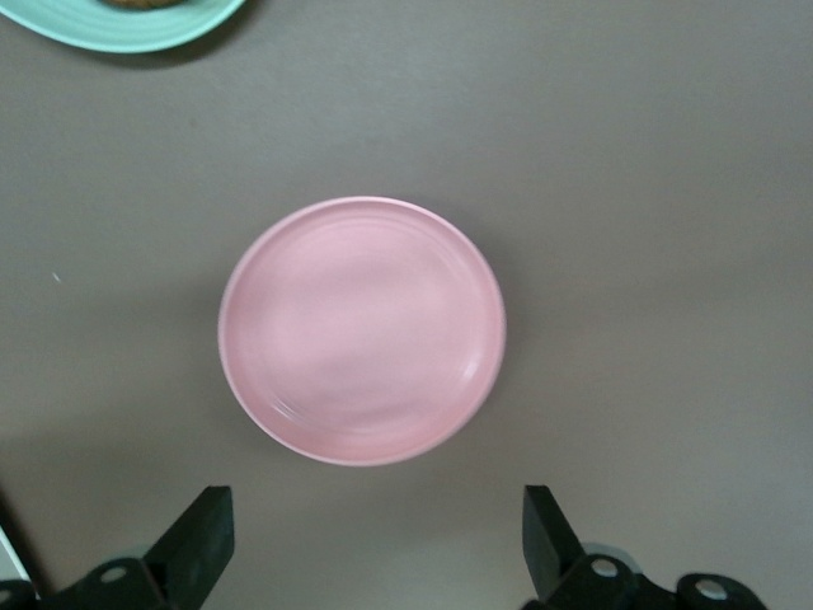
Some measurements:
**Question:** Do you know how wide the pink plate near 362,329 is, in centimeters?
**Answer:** 20.0

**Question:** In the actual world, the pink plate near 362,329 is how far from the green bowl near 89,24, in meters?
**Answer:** 0.247

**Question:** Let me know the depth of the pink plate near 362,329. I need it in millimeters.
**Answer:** 366

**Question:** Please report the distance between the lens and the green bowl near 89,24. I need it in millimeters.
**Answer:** 280

